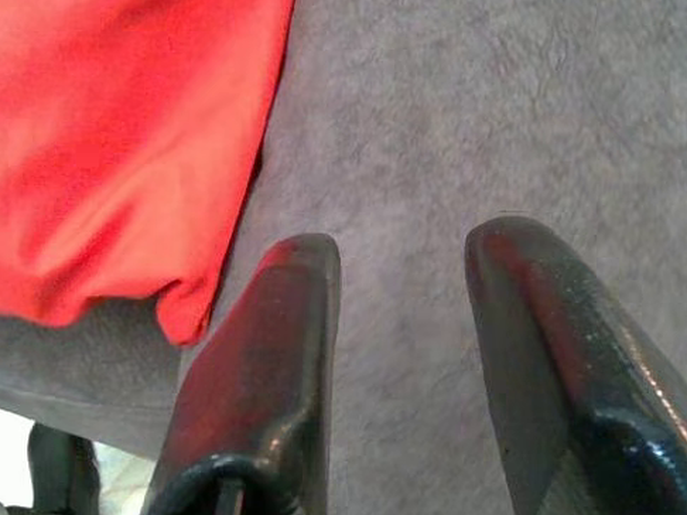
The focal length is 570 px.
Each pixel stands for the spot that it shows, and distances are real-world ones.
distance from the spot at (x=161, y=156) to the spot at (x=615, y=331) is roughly 16.0 centimeters
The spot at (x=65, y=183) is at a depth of 17.4 centimeters.
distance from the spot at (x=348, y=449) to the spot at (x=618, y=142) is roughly 10.3 centimeters
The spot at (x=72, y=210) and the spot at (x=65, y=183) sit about 0.8 centimeters from each other.
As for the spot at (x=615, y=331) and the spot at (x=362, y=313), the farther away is the spot at (x=362, y=313).
